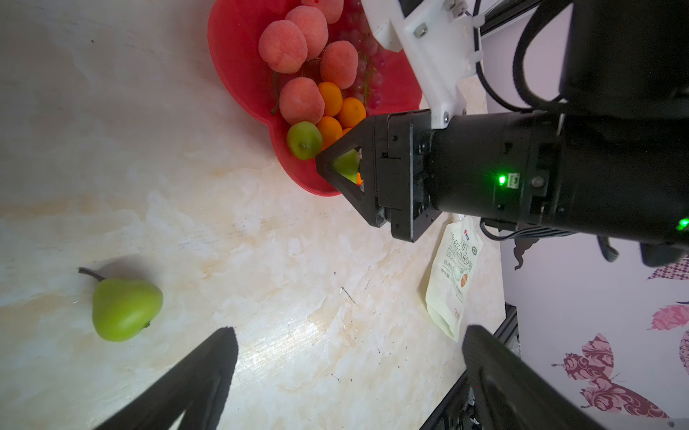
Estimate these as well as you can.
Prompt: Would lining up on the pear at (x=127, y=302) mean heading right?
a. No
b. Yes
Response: a

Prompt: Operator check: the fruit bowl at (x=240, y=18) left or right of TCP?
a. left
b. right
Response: a

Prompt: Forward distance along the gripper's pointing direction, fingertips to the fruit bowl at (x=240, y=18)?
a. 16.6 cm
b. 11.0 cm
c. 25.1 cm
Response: a

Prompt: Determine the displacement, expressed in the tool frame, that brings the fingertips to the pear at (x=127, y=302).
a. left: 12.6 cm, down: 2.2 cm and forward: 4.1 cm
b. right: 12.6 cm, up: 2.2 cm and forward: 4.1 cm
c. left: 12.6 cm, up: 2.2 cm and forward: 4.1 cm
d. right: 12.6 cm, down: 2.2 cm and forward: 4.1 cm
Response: a

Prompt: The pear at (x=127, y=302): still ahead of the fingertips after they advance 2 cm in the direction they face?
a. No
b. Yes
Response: b

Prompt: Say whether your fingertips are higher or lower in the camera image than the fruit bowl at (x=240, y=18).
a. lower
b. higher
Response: a

